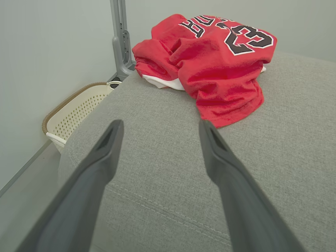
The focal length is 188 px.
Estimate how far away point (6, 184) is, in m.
0.502
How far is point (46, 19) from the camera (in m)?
0.507
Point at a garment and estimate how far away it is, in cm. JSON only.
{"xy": [214, 65], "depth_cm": 27.3}
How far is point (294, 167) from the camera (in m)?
0.220
